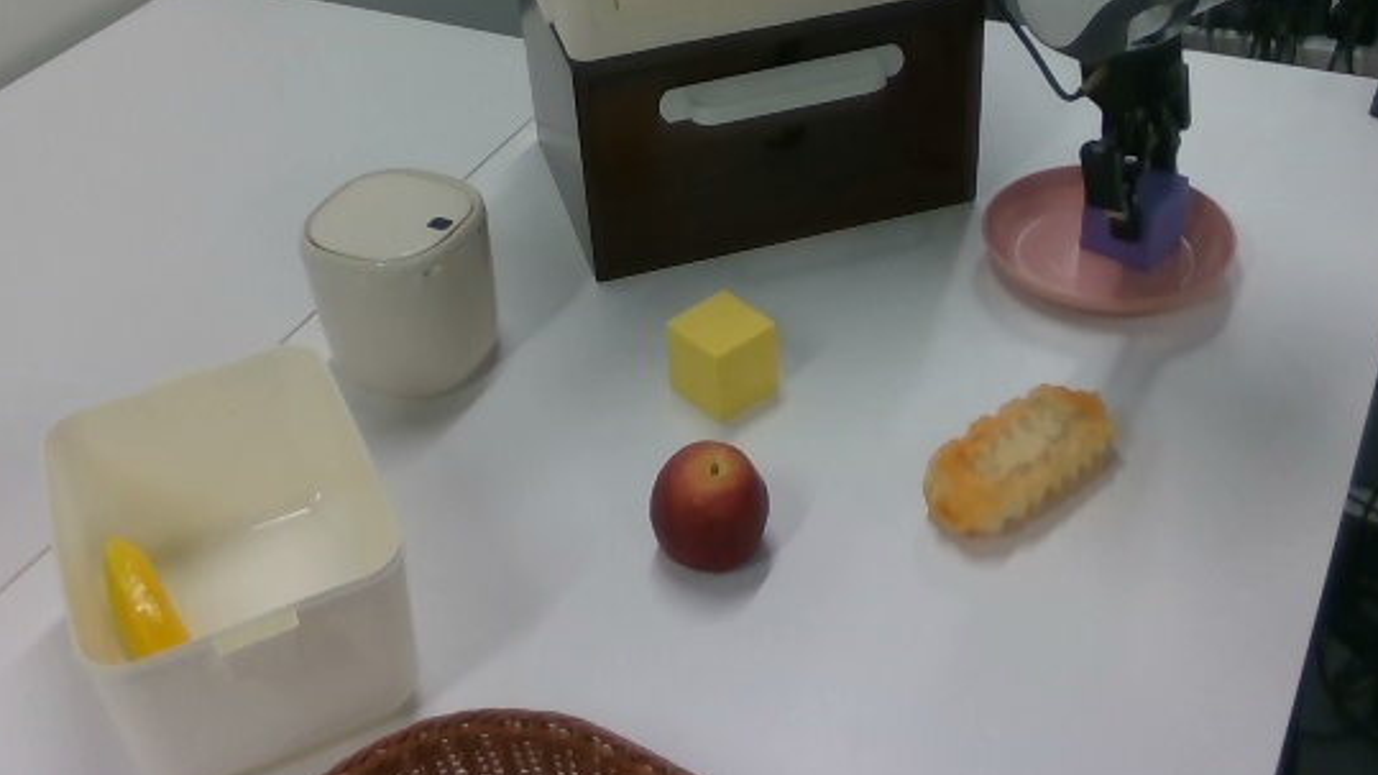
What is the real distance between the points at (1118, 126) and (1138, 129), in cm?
2.0
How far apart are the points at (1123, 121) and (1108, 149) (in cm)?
2.9
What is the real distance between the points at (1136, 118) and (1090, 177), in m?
0.057
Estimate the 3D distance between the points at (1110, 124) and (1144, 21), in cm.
20.1
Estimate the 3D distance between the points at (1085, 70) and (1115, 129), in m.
0.051
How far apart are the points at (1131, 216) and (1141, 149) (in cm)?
5.8
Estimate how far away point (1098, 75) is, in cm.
118.4
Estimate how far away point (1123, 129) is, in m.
1.193
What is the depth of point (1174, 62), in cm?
117.3
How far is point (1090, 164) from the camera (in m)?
1.194
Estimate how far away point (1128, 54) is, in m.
1.168
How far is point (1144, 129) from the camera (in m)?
1.205
